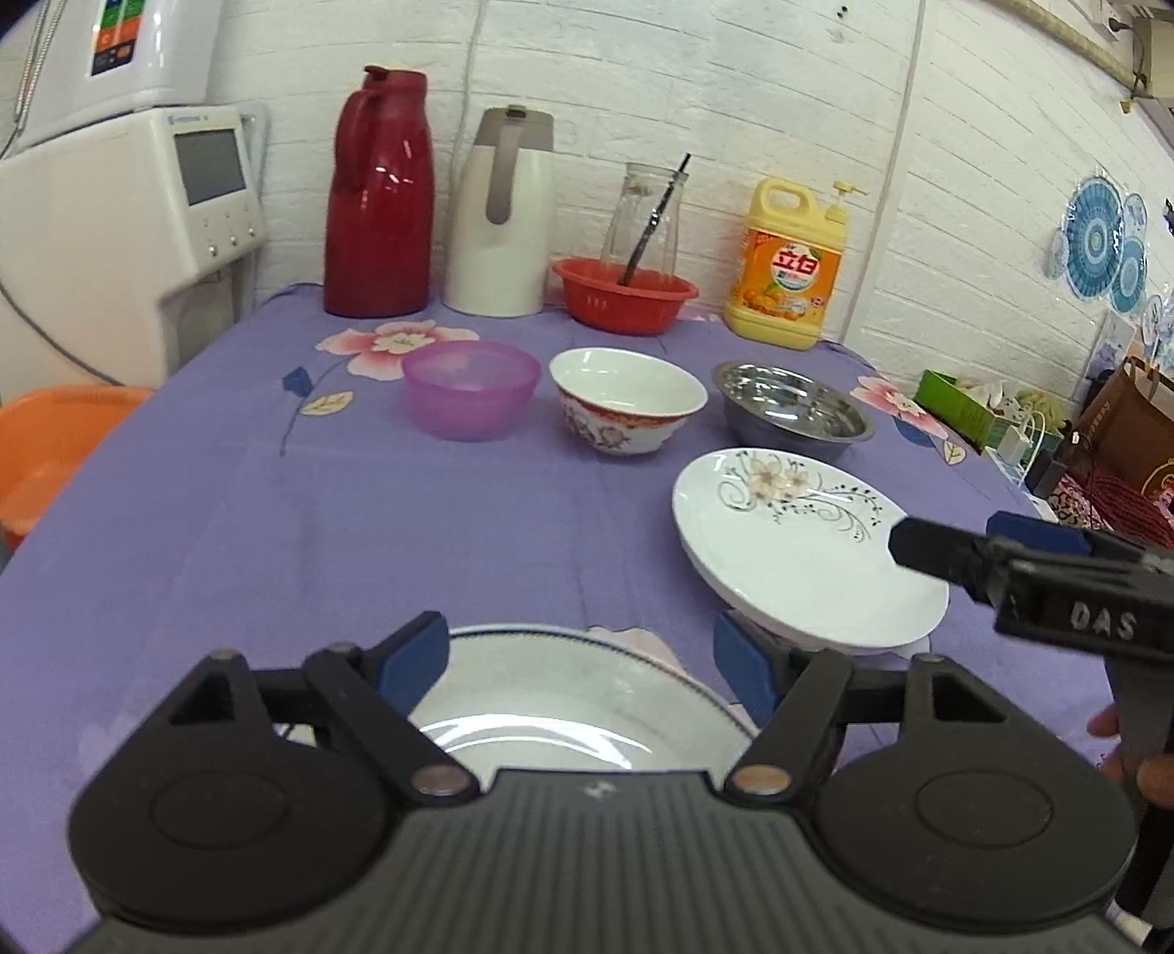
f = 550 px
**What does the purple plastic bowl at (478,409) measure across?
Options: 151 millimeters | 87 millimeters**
87 millimeters

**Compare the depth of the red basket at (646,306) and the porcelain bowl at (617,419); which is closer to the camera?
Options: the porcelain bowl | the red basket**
the porcelain bowl

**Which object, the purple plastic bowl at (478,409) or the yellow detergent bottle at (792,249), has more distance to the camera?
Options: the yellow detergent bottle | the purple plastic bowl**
the yellow detergent bottle

